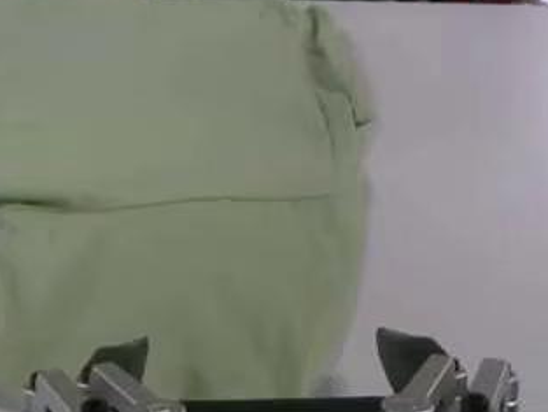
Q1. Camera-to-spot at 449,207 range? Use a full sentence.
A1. From where the picture was taken, the spot at 449,207 is about 0.356 m away.

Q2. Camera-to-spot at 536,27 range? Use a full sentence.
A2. From where the picture was taken, the spot at 536,27 is about 0.610 m away.

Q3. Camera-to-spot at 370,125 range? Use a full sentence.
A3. From where the picture was taken, the spot at 370,125 is about 0.428 m away.

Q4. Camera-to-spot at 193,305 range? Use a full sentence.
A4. From where the picture was taken, the spot at 193,305 is about 0.268 m away.

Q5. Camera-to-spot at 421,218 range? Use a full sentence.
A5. From where the picture was taken, the spot at 421,218 is about 0.346 m away.

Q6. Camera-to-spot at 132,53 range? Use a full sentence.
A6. From where the picture was taken, the spot at 132,53 is about 0.491 m away.

